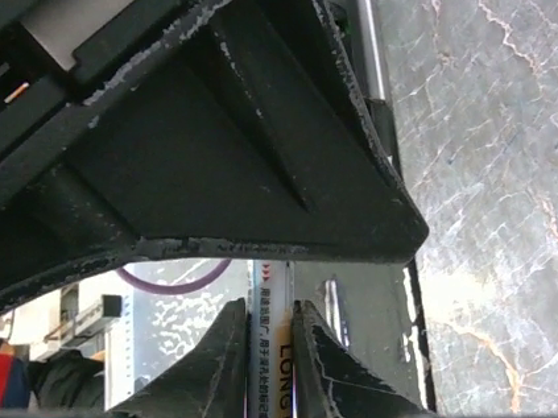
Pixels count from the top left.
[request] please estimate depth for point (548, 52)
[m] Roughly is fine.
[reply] 0.26
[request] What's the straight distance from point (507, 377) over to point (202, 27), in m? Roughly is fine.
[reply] 0.22
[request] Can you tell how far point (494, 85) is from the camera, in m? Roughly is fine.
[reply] 0.29
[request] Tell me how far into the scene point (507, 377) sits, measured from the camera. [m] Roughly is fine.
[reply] 0.26
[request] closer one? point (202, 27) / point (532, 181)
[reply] point (202, 27)
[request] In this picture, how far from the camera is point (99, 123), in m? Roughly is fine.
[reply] 0.10
